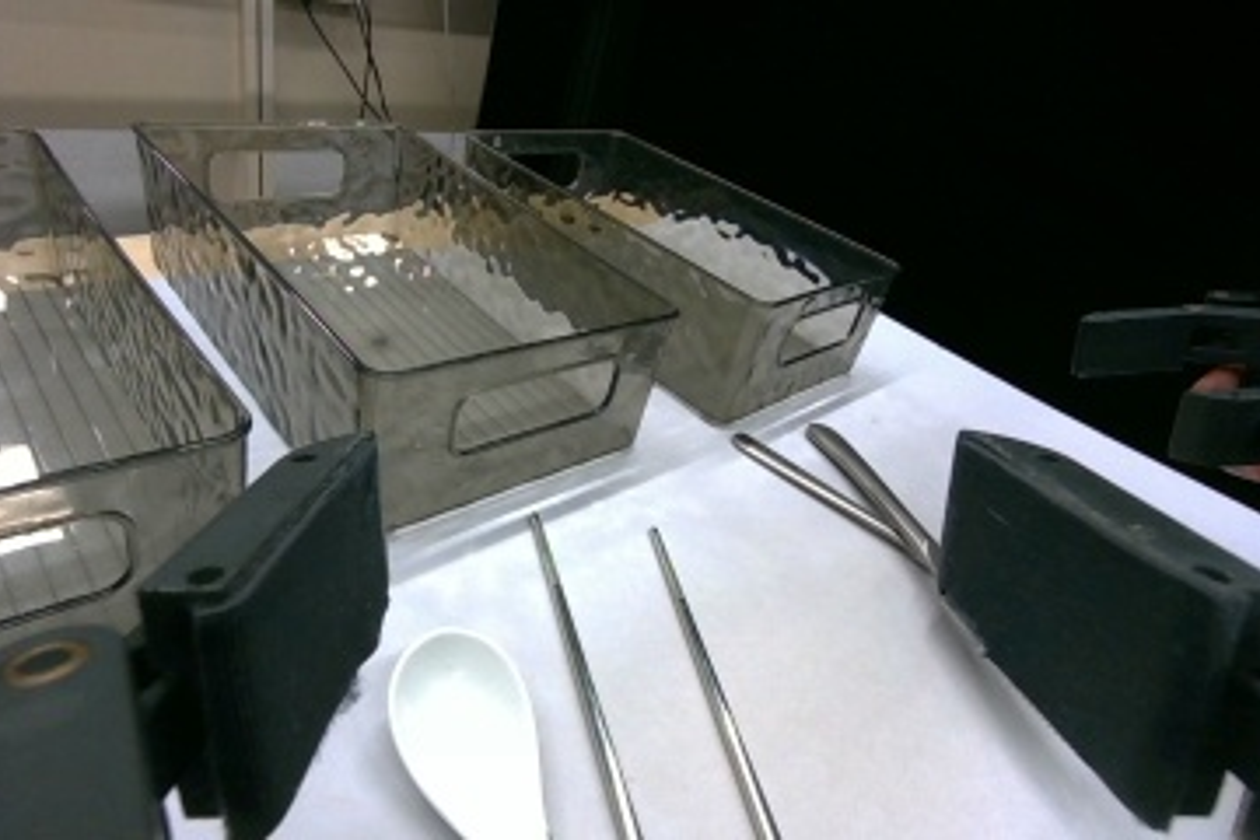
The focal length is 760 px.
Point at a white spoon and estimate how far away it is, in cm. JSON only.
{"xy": [463, 729], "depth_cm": 23.0}
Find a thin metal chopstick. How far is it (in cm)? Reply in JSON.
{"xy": [747, 778], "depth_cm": 24.5}
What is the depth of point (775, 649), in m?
0.296
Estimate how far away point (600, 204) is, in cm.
63.1
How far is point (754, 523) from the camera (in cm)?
35.6
